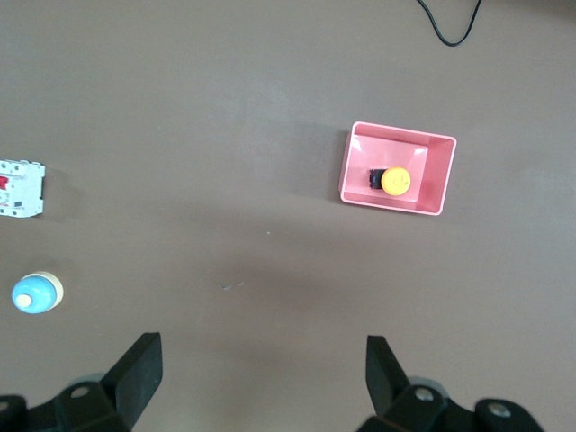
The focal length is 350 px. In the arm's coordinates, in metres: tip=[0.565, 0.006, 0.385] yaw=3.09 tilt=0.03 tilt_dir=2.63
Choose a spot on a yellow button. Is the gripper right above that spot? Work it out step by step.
Yellow button: at (395, 181)
Spot straight below the gripper: (275, 223)
Gap right in the picture ≈ 0.163 m
Gap up in the picture ≈ 0.067 m
Picture right, in the arm's axes = (cos(yaw), sin(yaw)) = (cos(3.09), sin(3.09)) = (-0.999, 0.052)
Picture up, in the arm's axes = (-sin(yaw), cos(yaw)) = (-0.052, -0.999)
Move = gap right × picture right + gap up × picture up = 0.163 × (-0.999, 0.052) + 0.067 × (-0.052, -0.999) = (-0.166, -0.058) m
Goal = tip + move = (0.565, 0.006) + (-0.166, -0.058) = (0.399, -0.052) m
Distance to move = √((-0.166)² + (-0.058)²) = 0.176 m
Lined up (within 0.02 m)? 0.176 ≥ 0.02, so no
